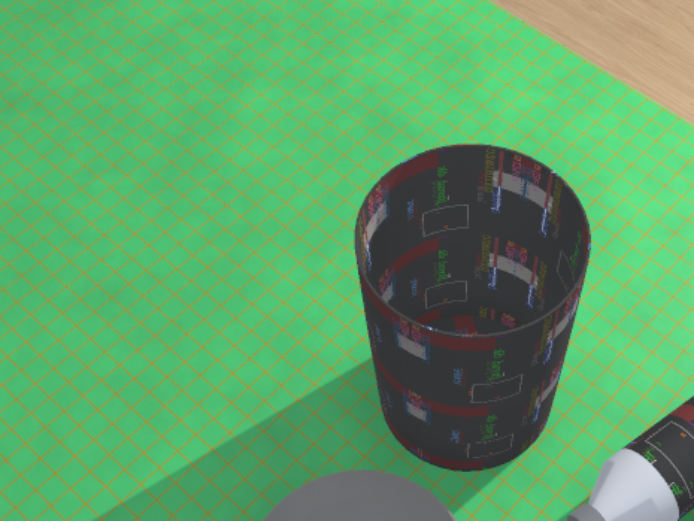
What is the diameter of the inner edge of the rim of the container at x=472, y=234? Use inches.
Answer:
5.1 in
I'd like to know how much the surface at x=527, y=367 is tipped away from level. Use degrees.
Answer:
89 deg
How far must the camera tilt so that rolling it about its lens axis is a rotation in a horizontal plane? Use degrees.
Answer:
35 deg
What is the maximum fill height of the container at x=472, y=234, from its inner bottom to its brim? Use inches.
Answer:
7.3 in
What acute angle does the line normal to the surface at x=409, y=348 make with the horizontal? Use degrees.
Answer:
1 deg
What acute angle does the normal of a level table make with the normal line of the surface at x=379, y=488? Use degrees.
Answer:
34 deg
